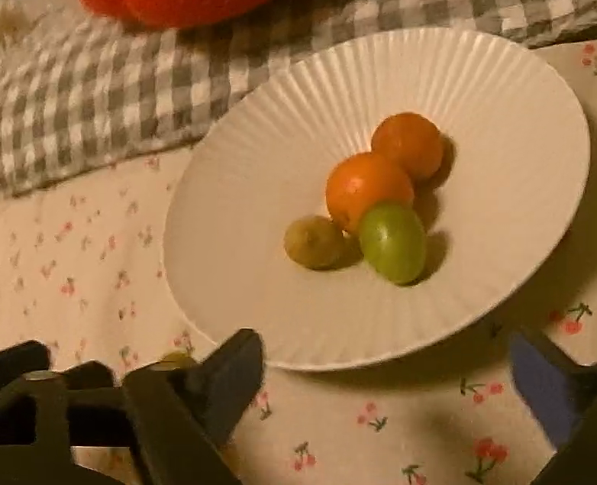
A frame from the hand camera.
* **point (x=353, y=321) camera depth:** 22.9 centimetres.
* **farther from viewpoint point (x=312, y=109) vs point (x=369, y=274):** Point (x=312, y=109).
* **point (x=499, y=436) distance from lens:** 19.7 centimetres.
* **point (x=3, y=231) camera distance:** 46.2 centimetres.
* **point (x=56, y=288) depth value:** 37.4 centimetres.
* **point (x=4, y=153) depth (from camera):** 47.0 centimetres.
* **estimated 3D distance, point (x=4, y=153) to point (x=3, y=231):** 7.0 centimetres.
